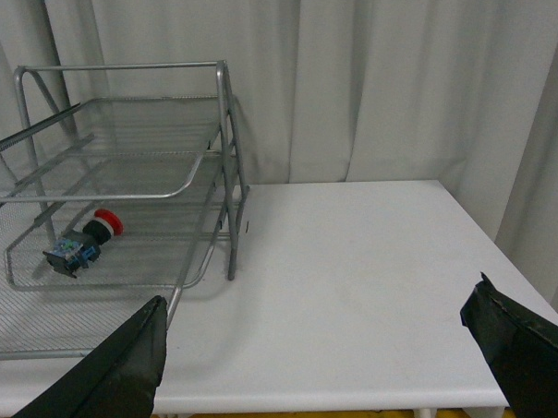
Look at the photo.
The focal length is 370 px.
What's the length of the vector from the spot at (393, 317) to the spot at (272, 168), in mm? I get 381mm.
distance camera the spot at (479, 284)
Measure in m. Roughly 0.097m from the viewpoint.
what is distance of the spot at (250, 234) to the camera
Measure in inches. 23.0in, roughly.
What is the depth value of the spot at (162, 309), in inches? I'd say 3.7in.
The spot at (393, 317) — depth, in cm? It's roughly 43.5cm from the lens.
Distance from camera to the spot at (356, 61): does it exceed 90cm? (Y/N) N
